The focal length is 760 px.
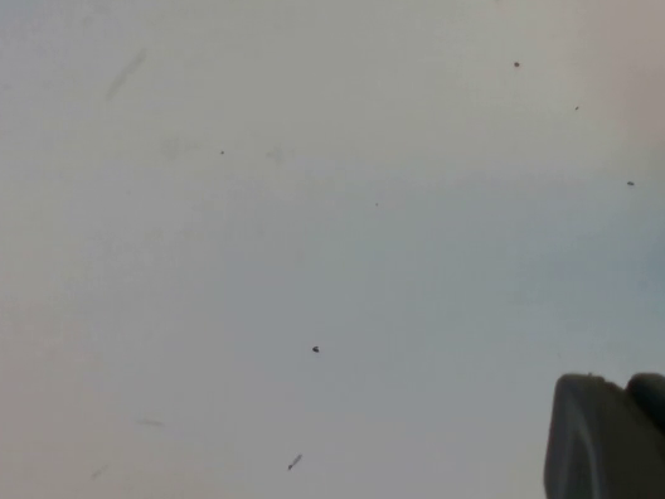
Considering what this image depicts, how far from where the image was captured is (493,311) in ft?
0.941

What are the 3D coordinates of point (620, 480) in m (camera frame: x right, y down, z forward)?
(0.031, 0.025, 0.081)

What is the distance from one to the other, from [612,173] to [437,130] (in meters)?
0.080

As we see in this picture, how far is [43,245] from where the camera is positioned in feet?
1.122

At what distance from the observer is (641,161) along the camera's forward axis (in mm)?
328

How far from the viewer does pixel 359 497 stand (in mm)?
244

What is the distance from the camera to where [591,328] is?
275mm

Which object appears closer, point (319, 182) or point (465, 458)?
point (465, 458)

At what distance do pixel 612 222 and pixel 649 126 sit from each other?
2.45 inches

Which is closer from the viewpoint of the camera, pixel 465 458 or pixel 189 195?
pixel 465 458

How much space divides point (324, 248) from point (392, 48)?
0.467ft

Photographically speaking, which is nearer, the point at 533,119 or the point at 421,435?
the point at 421,435

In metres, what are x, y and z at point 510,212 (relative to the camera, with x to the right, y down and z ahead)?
(0.074, -0.015, 0.319)

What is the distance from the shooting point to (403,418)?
26.2 centimetres

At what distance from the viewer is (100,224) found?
34.6cm

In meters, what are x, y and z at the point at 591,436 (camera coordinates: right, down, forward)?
(0.031, 0.022, 0.092)

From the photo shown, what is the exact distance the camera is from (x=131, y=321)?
309 mm

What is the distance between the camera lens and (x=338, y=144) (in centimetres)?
36.2

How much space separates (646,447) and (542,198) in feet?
0.798

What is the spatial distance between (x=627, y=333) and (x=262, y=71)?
232 mm

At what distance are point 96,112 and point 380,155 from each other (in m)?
0.156
